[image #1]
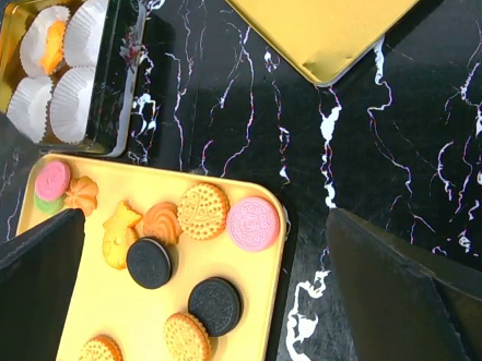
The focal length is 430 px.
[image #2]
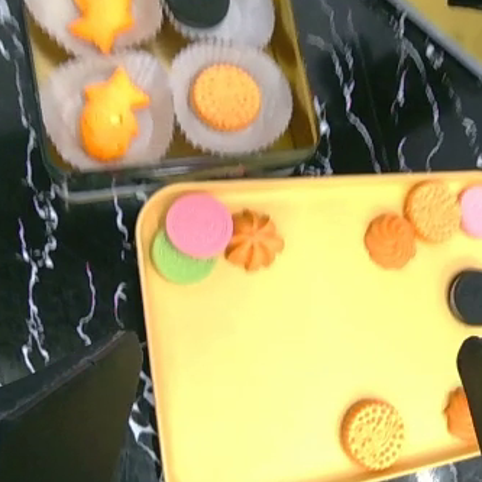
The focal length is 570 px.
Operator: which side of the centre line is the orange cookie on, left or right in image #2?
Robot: right
